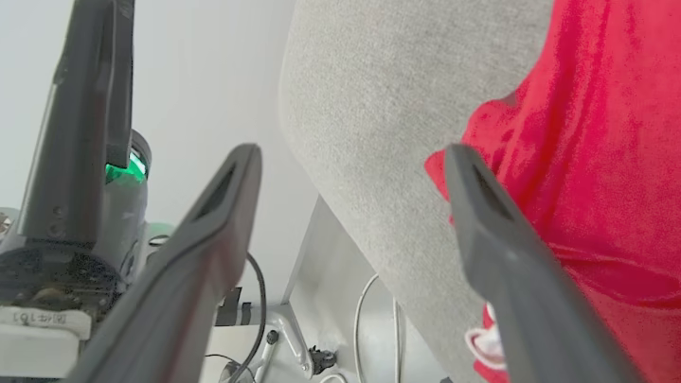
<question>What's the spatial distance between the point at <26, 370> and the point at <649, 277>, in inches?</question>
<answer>8.2 inches</answer>
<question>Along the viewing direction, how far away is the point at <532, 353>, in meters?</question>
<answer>It's roughly 0.068 meters from the lens.</answer>
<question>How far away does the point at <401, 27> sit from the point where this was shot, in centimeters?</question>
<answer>Somewhere near 26.1 centimeters.</answer>
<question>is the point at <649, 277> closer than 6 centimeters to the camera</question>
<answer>Nope</answer>
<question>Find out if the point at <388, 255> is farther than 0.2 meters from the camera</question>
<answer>Yep</answer>
